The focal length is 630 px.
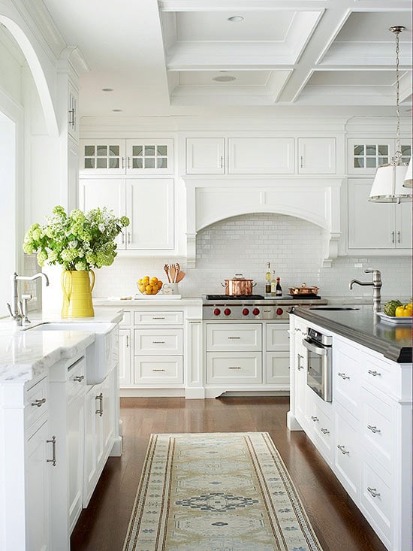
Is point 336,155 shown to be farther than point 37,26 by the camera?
Yes

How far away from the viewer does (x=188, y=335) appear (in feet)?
20.0

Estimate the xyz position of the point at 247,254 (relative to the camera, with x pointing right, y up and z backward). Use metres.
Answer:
(0.44, 0.23, -6.80)

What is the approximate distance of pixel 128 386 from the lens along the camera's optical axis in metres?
6.15

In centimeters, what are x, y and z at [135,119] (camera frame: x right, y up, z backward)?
(-71, 157, -638)

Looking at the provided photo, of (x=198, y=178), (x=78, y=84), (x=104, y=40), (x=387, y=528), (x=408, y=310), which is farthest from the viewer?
(x=198, y=178)

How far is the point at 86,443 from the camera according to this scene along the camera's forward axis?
309 cm

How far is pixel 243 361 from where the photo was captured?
617 centimetres

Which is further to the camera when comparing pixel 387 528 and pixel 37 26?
pixel 37 26

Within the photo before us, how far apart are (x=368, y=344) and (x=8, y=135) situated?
286cm

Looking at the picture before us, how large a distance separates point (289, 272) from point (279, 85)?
215 centimetres

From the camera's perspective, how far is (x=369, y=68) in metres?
4.82

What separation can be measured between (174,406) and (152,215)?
1.93m

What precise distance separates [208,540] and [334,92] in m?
4.23

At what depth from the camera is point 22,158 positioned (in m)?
4.46

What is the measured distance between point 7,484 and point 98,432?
4.92 feet

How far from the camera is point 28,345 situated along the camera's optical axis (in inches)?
100

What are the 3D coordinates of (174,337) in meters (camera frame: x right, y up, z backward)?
(-0.31, -0.60, -6.16)

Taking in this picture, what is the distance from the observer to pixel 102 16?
12.5ft

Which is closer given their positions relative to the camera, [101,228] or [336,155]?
[101,228]

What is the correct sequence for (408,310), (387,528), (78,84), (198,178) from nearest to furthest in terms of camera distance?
(387,528), (408,310), (78,84), (198,178)

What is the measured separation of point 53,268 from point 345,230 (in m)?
3.24

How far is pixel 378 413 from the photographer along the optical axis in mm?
2697
